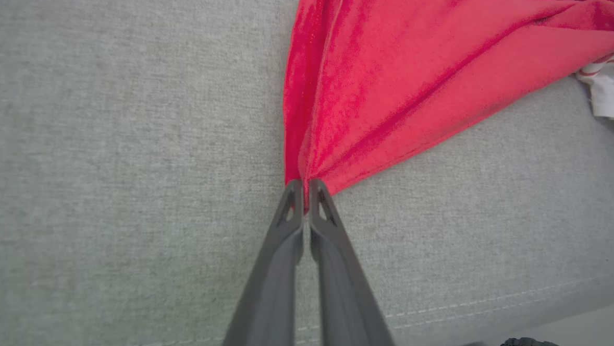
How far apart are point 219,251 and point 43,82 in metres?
0.109

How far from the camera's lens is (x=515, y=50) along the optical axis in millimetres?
177

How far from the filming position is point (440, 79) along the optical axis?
156 mm

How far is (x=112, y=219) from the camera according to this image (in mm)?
101

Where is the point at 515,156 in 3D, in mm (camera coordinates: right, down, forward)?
(132, -11, 155)

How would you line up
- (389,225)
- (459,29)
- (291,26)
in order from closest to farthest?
(389,225)
(291,26)
(459,29)

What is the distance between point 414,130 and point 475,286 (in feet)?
0.286

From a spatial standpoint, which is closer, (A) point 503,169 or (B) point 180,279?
(B) point 180,279

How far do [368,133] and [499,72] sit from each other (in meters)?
0.115

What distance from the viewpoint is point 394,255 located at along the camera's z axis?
123mm

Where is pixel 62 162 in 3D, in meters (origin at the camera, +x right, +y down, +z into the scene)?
(-0.099, -0.004, 0.102)

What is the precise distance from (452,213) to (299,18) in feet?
0.456

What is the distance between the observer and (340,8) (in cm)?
15.2

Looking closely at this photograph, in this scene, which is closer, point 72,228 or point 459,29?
point 72,228

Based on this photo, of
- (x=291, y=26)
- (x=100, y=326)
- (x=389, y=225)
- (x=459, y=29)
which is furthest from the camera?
(x=459, y=29)

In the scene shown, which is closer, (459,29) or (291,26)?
(291,26)

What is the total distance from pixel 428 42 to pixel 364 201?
0.119 m

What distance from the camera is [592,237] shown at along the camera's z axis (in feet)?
0.502

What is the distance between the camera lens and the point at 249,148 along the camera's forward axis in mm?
120

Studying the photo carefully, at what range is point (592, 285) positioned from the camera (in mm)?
143

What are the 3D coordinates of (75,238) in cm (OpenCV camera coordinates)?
(-8.8, 2.5, 9.6)

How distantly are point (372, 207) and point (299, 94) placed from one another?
6.9 cm

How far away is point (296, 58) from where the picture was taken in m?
0.138
